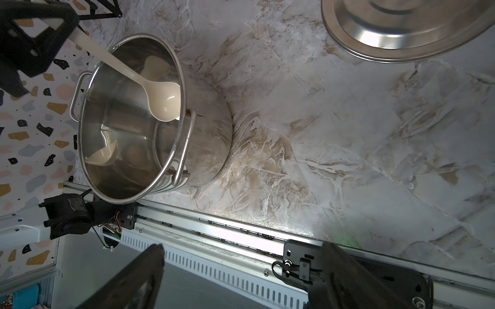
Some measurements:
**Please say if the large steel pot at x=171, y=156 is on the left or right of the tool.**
Relative to the end effector, the large steel pot at x=171, y=156 falls on the left.

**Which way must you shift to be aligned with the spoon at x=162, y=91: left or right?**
With the gripper as reference, the spoon at x=162, y=91 sits to the left.

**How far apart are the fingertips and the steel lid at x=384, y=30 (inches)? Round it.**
The steel lid at x=384, y=30 sits 15 in from the gripper's fingertips.

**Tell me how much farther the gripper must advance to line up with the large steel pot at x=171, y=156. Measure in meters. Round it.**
To be level with the large steel pot at x=171, y=156, the gripper must still advance 0.14 m.

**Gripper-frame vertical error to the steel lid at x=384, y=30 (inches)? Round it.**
The TCP, moving up or down in the gripper frame to center on the steel lid at x=384, y=30, needs to go 5 in up.

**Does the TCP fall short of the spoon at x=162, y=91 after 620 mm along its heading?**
no

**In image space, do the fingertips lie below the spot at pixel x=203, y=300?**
No.

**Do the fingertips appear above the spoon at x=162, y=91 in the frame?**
No.

